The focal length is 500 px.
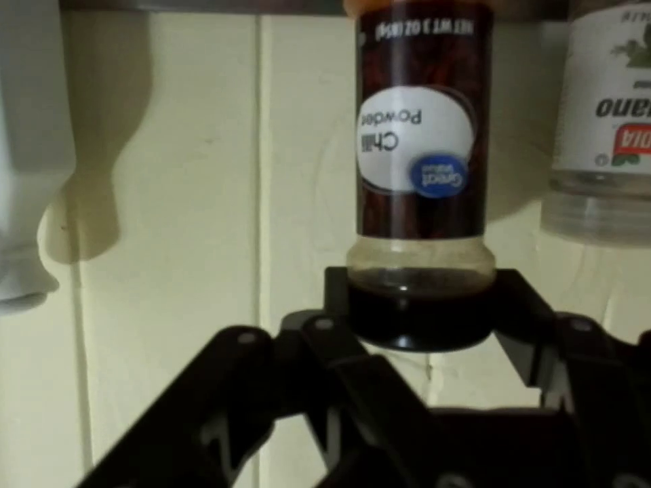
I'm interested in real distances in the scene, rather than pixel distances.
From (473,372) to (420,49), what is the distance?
0.544ft

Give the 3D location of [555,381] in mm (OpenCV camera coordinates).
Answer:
(50, 30, 108)

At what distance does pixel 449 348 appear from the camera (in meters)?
0.140

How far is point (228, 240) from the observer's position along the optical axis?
0.750ft

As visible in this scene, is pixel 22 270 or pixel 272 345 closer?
pixel 272 345

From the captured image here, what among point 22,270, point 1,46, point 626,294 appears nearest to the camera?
point 1,46

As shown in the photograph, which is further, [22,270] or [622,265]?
[622,265]

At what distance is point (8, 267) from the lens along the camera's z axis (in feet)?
0.603

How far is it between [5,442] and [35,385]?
0.036 m

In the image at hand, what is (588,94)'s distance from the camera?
18.0 centimetres

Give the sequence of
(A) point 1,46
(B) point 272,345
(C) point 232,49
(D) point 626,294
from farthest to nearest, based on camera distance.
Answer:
(D) point 626,294 > (C) point 232,49 > (A) point 1,46 > (B) point 272,345

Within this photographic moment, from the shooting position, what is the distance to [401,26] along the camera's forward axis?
134 mm

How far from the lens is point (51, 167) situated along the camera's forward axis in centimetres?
18.2

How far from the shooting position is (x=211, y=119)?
0.714 ft

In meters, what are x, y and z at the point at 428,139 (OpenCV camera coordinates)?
(0.028, -0.029, 0.136)

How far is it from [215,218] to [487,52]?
0.135 meters

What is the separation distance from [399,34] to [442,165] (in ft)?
0.122

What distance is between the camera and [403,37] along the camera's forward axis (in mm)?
135

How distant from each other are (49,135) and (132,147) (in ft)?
0.138

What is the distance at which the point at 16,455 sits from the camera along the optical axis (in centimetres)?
25.0

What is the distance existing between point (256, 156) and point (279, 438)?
14.1 cm

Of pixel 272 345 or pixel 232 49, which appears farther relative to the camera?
pixel 232 49

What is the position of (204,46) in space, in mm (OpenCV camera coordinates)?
(-51, -84, 212)
